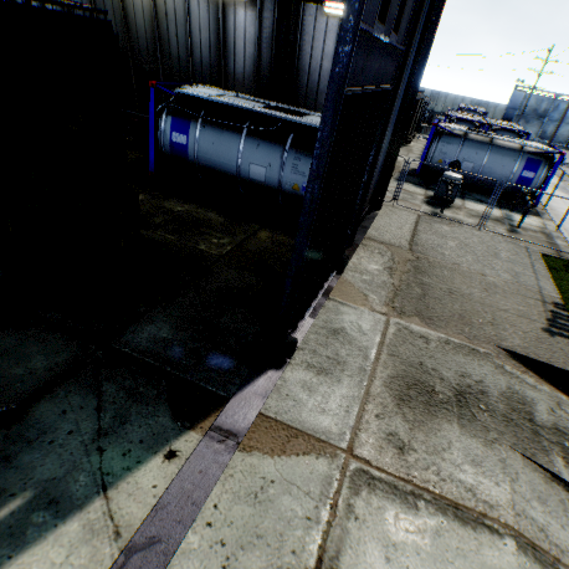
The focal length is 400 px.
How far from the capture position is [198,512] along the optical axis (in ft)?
14.8

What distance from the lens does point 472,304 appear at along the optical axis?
34.1 ft

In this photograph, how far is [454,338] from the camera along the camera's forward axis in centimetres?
887

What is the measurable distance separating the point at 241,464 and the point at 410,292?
22.2 ft

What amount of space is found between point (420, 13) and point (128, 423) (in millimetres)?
10365

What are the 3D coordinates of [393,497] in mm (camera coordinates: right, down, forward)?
(1441, 2847, 5221)

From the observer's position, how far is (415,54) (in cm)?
1231

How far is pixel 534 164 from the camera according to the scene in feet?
73.6

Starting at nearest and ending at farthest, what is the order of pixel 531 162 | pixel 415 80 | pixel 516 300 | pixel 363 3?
pixel 363 3, pixel 516 300, pixel 415 80, pixel 531 162

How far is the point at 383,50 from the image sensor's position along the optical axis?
262 inches

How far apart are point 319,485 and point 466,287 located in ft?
26.4

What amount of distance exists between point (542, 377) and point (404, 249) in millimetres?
5500

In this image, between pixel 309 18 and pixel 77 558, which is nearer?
pixel 77 558

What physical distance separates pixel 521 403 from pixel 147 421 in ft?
22.1

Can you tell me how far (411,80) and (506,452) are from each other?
11.5 m

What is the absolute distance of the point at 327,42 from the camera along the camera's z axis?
1356cm

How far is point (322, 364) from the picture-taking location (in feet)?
23.9

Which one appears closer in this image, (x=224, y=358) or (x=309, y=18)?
(x=224, y=358)

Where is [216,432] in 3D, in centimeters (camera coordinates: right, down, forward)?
(-96, 211, 550)

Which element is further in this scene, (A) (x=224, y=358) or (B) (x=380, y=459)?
(A) (x=224, y=358)

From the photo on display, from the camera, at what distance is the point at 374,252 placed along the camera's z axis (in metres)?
12.2

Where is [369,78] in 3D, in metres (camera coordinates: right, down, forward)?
(1.32, -3.19, 6.40)

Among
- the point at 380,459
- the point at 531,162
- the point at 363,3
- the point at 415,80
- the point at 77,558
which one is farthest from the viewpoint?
the point at 531,162
